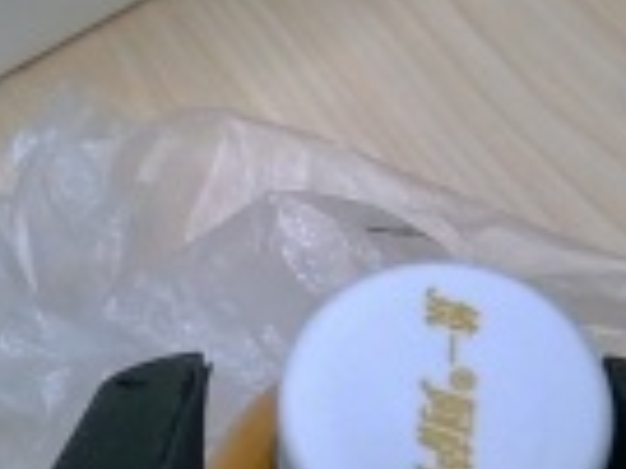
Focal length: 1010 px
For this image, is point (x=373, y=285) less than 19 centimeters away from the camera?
Yes.
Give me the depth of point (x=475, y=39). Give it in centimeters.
Approximately 34.2 centimeters.
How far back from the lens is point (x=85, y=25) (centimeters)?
Approximately 34.3 centimeters.
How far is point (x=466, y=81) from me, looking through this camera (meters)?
Approximately 0.332 meters.
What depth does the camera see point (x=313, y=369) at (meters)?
Approximately 0.075 meters.
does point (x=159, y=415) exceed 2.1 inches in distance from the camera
Yes.
